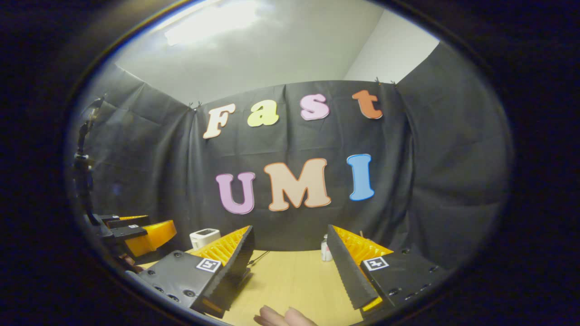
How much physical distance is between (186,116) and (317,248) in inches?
61.71

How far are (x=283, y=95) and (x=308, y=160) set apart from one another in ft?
1.967

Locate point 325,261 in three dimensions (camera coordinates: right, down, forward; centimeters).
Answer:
(18.5, 59.1, 61.5)

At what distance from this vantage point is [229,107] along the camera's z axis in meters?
0.967

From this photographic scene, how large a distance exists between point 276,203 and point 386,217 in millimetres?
694

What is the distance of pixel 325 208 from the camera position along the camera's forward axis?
783mm

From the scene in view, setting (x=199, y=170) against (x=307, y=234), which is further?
(x=199, y=170)

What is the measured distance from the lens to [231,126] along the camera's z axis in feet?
3.105

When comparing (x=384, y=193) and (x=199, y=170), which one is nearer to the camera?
(x=384, y=193)

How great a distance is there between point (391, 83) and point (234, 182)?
1527 mm

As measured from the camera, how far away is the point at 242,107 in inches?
38.41

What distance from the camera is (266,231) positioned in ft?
2.656

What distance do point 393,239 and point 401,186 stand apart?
16.72 inches

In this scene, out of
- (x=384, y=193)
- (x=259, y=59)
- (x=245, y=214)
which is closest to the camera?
(x=384, y=193)

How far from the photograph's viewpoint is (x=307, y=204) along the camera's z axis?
0.794 metres

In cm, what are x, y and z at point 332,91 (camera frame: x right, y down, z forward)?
(31.1, -63.4, 92.0)

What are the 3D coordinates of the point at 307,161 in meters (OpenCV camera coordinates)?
(0.094, -0.030, 0.830)

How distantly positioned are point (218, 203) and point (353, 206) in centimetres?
84.9

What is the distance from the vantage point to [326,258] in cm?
58.7

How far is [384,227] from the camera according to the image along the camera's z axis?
702 millimetres

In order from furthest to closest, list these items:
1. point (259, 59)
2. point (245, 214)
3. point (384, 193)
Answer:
point (259, 59) > point (245, 214) > point (384, 193)

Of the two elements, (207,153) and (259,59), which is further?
(259,59)

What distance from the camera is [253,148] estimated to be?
2.950 ft
